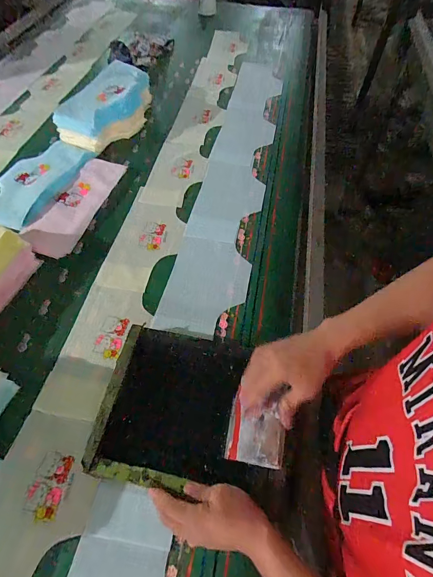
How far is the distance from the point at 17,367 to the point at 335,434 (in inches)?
20.96

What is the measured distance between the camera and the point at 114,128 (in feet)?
3.015

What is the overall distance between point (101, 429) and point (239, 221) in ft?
1.659

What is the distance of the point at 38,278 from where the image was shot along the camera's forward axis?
671 mm

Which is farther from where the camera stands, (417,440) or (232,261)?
(232,261)

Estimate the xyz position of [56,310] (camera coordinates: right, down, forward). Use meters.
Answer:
(-0.320, 0.043, 0.649)

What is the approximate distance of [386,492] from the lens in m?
0.309

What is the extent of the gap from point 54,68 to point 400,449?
155.3cm

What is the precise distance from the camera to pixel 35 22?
121.1 cm

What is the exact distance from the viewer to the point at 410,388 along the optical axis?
1.034 feet

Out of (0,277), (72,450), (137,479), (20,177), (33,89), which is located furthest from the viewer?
(33,89)

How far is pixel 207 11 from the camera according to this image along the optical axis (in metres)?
1.445

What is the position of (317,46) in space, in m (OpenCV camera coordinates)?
(0.330, -0.795, 1.011)

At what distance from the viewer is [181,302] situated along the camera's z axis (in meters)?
0.648

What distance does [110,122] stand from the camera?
0.905 metres

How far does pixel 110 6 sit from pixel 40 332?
166.0cm

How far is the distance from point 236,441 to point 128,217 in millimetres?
541

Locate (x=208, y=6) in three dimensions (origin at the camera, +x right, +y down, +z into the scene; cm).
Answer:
(-4.0, -132.8, 145.2)

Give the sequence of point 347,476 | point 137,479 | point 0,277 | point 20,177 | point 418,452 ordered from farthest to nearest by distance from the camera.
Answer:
point 20,177, point 0,277, point 137,479, point 347,476, point 418,452

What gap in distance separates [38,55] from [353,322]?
5.075 ft

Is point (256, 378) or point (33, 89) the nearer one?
point (256, 378)

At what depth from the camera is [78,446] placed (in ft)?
1.673

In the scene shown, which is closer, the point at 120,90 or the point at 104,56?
the point at 120,90
